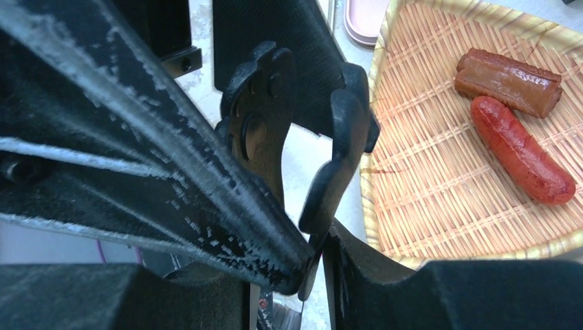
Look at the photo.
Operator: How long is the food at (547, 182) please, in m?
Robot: 0.093 m
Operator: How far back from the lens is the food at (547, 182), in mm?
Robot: 202 mm
